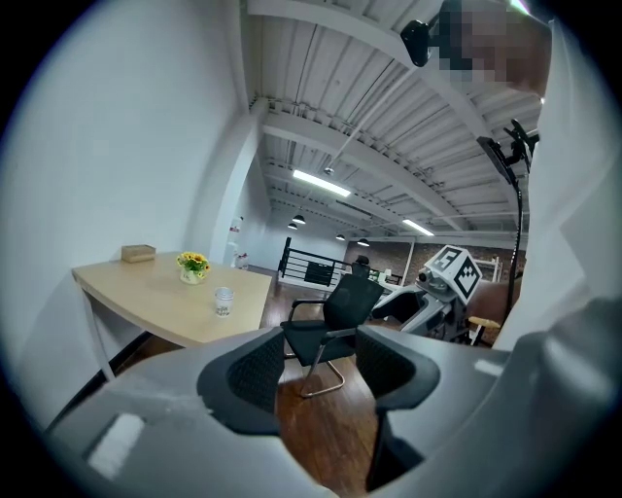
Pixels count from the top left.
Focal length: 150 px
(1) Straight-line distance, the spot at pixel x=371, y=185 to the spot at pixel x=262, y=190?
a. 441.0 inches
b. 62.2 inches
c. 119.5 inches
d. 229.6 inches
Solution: c
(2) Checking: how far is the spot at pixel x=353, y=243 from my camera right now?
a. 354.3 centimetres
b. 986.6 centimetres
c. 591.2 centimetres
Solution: c
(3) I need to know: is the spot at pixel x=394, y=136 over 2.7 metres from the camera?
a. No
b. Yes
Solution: a
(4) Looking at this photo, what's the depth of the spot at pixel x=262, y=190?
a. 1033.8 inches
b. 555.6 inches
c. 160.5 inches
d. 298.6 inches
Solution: c
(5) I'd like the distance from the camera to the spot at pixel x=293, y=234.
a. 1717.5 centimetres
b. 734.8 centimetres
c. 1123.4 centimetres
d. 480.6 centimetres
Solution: d
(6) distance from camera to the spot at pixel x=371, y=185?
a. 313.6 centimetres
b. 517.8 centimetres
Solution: a
